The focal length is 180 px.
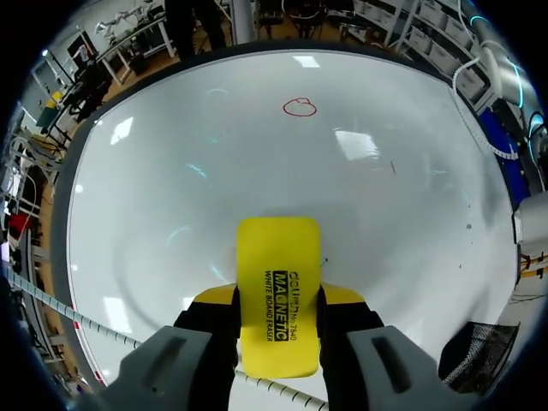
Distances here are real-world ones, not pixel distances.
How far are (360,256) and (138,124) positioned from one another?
298 mm

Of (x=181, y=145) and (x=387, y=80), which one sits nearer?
(x=181, y=145)

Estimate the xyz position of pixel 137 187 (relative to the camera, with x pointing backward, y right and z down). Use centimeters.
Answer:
(-14.3, -14.5, -2.2)

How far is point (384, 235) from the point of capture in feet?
0.425

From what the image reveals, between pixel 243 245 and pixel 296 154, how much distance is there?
0.091 meters

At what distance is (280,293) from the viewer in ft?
0.298

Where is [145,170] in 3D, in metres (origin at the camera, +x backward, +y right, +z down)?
(-0.148, -0.140, -0.041)

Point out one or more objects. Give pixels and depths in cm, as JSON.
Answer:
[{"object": "yellow eraser", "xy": [278, 257], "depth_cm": 9.6}]

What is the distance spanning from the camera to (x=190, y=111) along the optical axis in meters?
0.168

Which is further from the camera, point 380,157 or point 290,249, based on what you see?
point 380,157

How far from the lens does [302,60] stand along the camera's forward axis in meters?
0.195

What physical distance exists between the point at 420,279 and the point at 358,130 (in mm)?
157

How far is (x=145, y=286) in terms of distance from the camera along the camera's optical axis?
117 mm

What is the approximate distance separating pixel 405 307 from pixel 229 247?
0.159 m

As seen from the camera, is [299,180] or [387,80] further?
[387,80]

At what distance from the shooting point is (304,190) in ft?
0.459

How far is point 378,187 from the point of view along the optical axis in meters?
0.141

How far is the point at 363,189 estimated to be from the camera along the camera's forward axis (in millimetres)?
140
